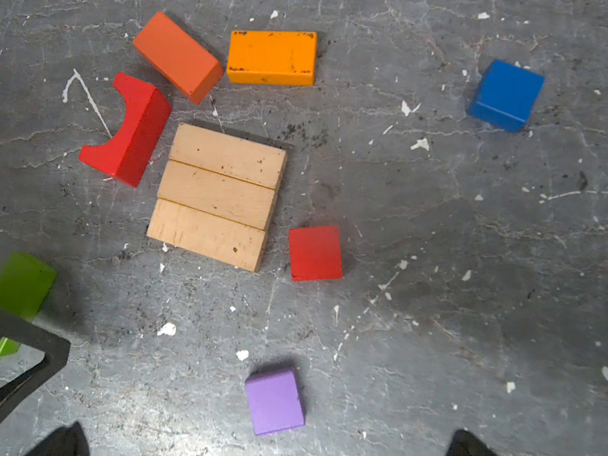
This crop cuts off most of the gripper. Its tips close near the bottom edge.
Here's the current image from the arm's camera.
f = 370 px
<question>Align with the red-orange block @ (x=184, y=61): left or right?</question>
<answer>left</answer>
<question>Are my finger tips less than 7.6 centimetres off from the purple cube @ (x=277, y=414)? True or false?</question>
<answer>false</answer>
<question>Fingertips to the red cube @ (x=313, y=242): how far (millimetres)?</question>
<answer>142 millimetres</answer>
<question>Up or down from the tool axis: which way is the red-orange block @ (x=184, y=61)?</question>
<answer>up</answer>
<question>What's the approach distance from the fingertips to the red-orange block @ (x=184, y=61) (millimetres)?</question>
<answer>214 millimetres</answer>
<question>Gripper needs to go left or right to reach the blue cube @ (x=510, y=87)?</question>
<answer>right</answer>
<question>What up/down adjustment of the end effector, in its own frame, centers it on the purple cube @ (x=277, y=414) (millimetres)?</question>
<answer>down by 95 millimetres</answer>
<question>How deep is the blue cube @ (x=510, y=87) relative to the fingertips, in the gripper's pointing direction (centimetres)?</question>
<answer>16.9 centimetres</answer>
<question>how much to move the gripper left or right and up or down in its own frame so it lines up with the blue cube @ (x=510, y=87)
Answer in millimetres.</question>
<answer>right by 148 millimetres, then up by 61 millimetres</answer>
